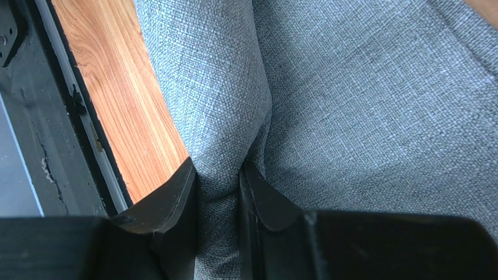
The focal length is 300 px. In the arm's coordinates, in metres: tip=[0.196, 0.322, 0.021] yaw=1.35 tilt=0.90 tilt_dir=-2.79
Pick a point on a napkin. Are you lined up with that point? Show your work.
Napkin: pixel (341, 70)
Spot straight below the gripper: (230, 158)
Offset right in the picture ~ 0.054 m
Offset up in the picture ~ 0.046 m
Picture right, in the arm's axes = (cos(yaw), sin(yaw)) = (cos(1.35), sin(1.35)) = (0.219, 0.976)
Picture up, in the arm's axes = (-sin(yaw), cos(yaw)) = (-0.976, 0.219)
Move = offset right * picture right + offset up * picture up = 0.054 * (0.219, 0.976) + 0.046 * (-0.976, 0.219) = (-0.033, 0.063) m
Goal = tip + move = (0.196, 0.322) + (-0.033, 0.063) = (0.163, 0.385) m
Distance to move = sqrt((-0.033)**2 + 0.063**2) = 0.071 m
Lined up (within 0.02 m)? 0.071 >= 0.02, so no
